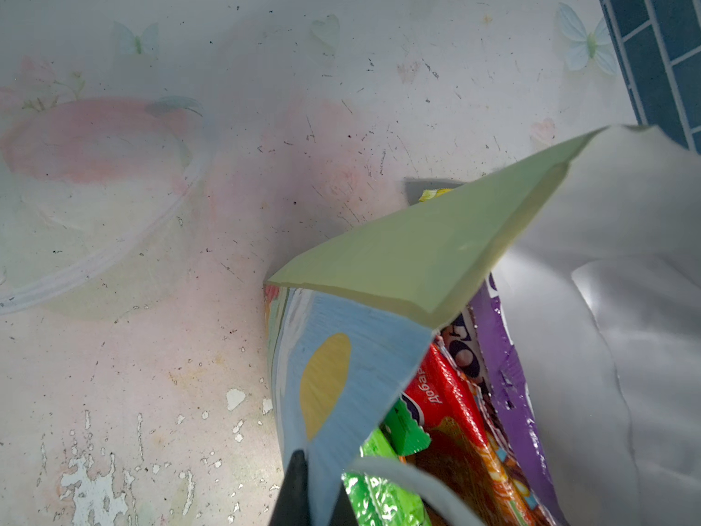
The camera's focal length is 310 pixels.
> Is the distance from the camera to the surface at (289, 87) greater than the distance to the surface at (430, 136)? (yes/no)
no
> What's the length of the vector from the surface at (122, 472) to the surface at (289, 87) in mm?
398
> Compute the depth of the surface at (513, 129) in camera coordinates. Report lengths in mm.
429
